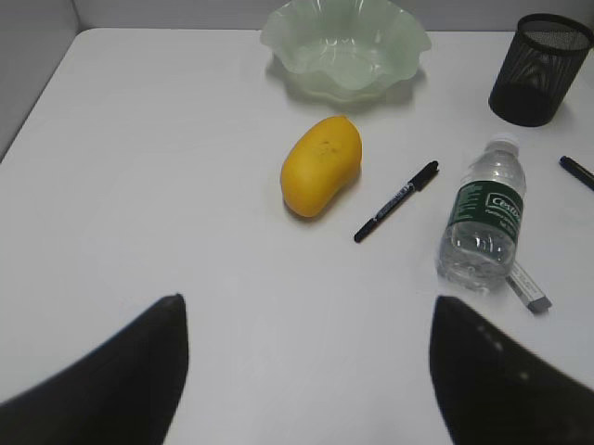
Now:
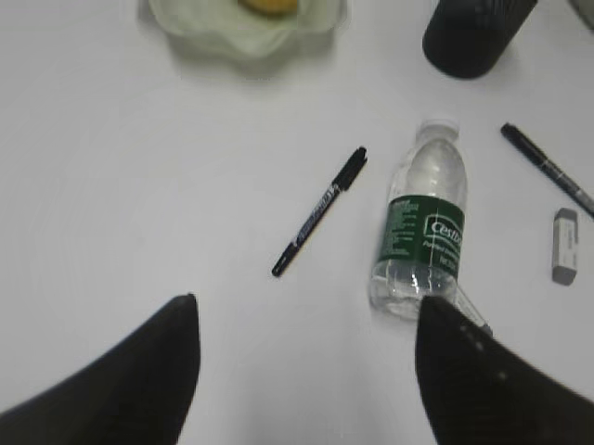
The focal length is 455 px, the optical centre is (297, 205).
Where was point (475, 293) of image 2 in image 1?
[536, 277]
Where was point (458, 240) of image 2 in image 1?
[516, 216]
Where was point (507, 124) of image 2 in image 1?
[564, 157]
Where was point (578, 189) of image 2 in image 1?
out of view
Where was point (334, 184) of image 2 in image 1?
[410, 182]
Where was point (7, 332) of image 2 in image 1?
[148, 254]
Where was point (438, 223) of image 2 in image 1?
[498, 199]
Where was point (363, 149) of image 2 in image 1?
[436, 163]
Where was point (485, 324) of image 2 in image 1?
[544, 297]
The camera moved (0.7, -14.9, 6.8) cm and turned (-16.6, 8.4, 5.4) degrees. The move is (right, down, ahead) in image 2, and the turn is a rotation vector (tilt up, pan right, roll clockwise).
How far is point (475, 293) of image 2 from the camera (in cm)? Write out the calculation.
Match in image 1: (536, 277)
Lens distortion: small
With the camera's turn undone = (536, 277) rotated by (16.6, -8.4, -5.4) degrees = (456, 125)
Parallax in y = 125 − 293 = -168 px
Pixels from centre = 125 − 205 = -80 px
Depth = (focal length × move down − pixels from centre × move ahead) / parallax = (455 × (-14.9) − (-80) × 6.8) / (-168) = (-6779.5 − (-544)) / (-168) = -6235.5 / (-168) = 37.1 cm
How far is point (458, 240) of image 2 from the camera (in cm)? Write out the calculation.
Match in image 1: (516, 216)
Lens distortion: small
With the camera's turn undone = (516, 216) rotated by (16.6, -8.4, -5.4) degrees = (439, 67)
Parallax in y = 67 − 240 = -173 px
Pixels from centre = 67 − 205 = -138 px
Depth = (focal length × move down − pixels from centre × move ahead) / parallax = (455 × (-14.9) − (-138) × 6.8) / (-173) = (-6779.5 − (-938.4)) / (-173) = -5841.1 / (-173) = 33.8 cm
